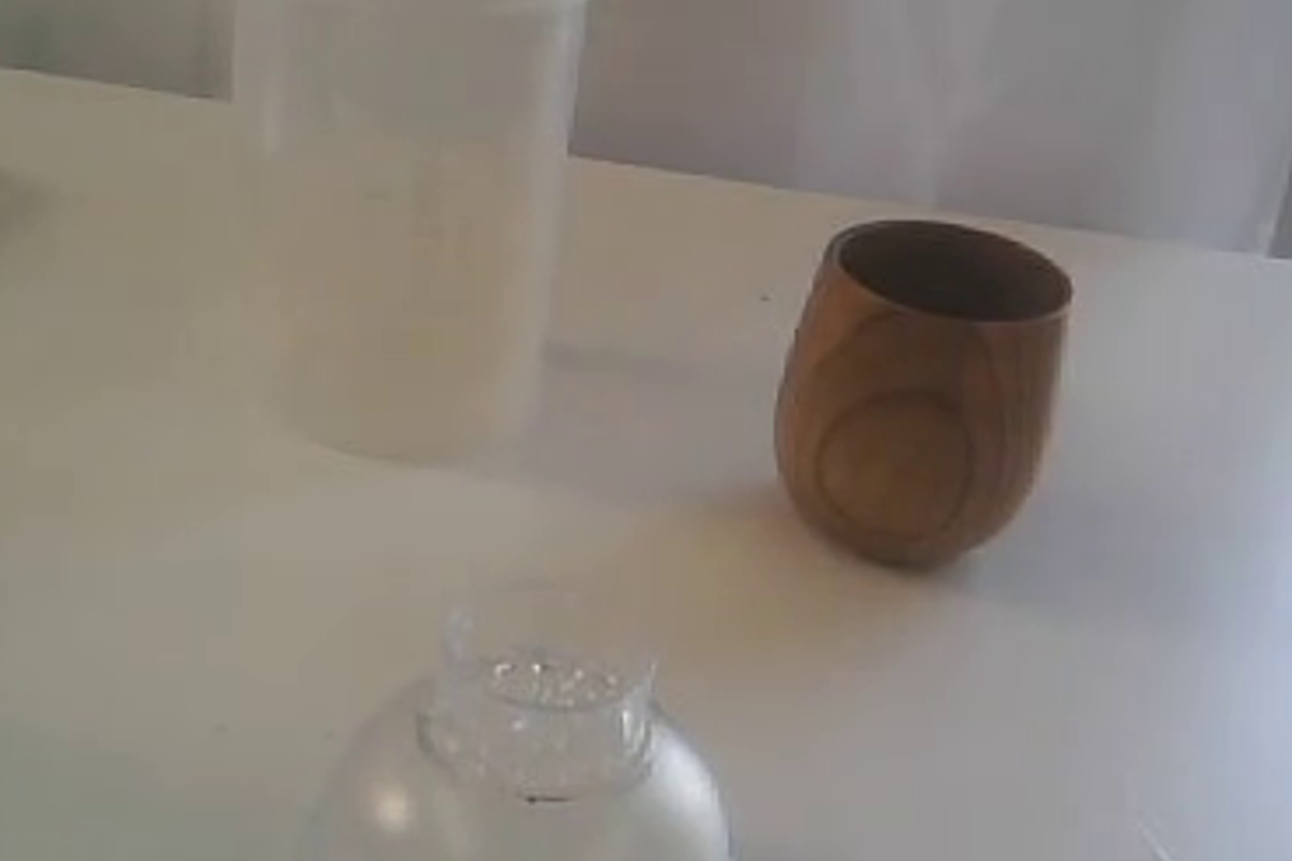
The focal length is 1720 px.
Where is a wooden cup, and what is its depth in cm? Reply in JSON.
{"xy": [922, 355], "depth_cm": 43.9}
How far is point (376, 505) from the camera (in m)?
0.485
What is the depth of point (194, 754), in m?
0.388
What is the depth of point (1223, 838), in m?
0.401
